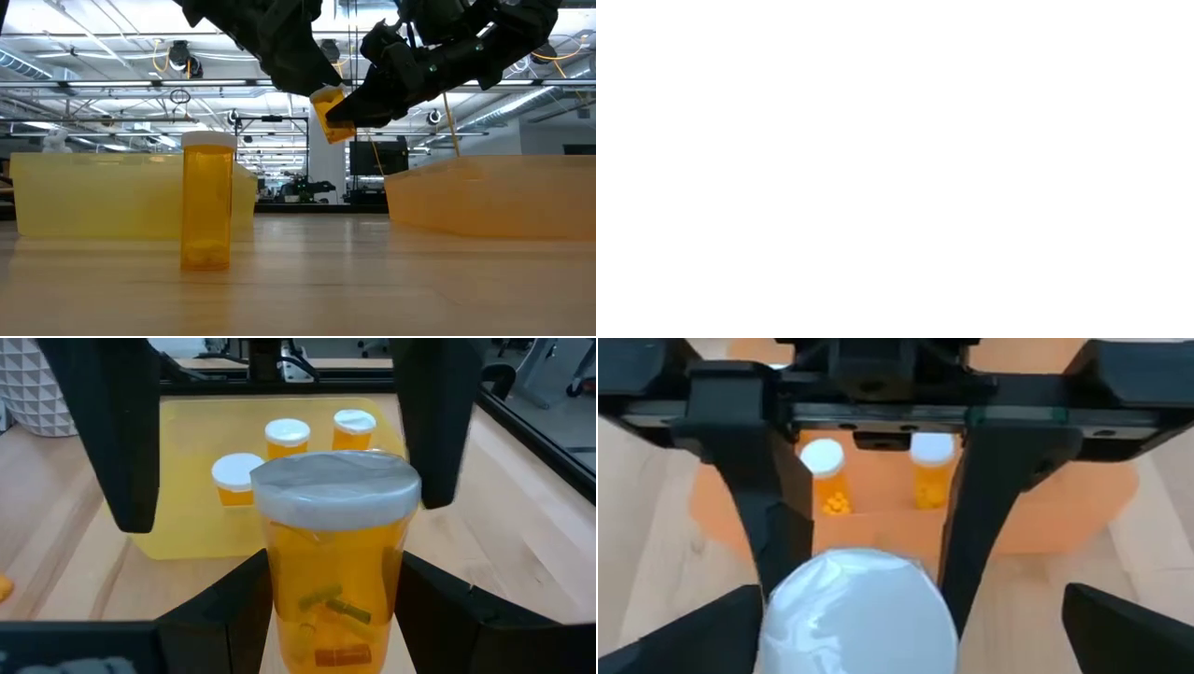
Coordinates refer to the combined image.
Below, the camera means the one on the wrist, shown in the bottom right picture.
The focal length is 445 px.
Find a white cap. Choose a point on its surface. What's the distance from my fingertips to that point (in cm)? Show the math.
Where the fingertips would meet: at (917, 606), depth: about 11.0 cm
White cap: at (859, 626), depth: about 9.9 cm
Forward = object depth - fingertip depth = 9.9 - 11.0 = -1.1 cm
Right of the fingertips: about -1.4 cm
Down from the fingertips: about 0.3 cm
Straight-line distance = sqrt(forward^2 + right^2 + down^2) = sqrt((-1.1)^2 + (-1.4)^2 + 0.3^2) = 1.8 cm
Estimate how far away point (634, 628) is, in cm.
28.9
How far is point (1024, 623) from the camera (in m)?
0.268
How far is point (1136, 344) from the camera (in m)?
0.111
